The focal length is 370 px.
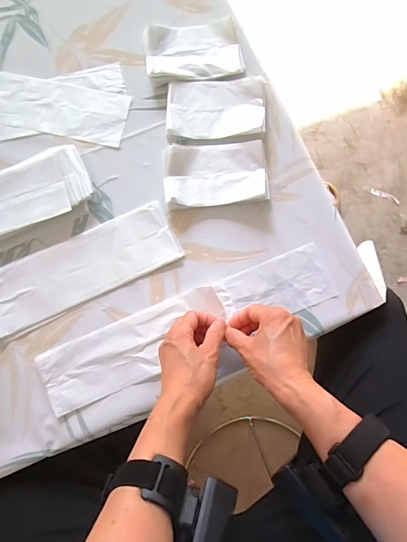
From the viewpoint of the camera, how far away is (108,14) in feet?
1.72

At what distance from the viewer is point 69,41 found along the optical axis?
514 mm

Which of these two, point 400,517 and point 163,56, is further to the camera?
point 163,56

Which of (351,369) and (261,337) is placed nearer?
(261,337)

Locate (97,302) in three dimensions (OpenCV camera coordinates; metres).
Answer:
(-0.133, 0.039, 0.469)

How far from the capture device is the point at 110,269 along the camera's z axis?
1.537 ft

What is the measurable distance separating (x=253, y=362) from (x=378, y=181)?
741mm

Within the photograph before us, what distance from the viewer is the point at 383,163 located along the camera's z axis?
3.098 ft

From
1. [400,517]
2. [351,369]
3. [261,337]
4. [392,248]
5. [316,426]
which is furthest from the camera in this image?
[392,248]

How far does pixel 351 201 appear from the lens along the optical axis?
935 mm

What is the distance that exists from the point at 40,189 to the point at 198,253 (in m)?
0.21

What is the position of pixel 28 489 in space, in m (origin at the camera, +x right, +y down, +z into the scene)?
(-0.224, 0.279, 0.478)

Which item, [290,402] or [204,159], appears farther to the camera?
[204,159]

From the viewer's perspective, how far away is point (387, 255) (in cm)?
91.6

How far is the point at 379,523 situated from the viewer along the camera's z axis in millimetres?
282

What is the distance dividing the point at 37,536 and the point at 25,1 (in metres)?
0.71

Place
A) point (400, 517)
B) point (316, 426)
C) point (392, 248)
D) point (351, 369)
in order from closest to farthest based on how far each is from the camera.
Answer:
point (400, 517) < point (316, 426) < point (351, 369) < point (392, 248)

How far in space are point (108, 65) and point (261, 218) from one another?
0.30 meters

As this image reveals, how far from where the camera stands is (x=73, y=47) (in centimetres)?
51.3

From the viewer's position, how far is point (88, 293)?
18.46 inches

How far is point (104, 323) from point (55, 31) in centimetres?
40.7

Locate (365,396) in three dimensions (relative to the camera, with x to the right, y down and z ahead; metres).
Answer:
(0.195, 0.151, 0.450)

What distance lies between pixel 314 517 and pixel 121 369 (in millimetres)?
257
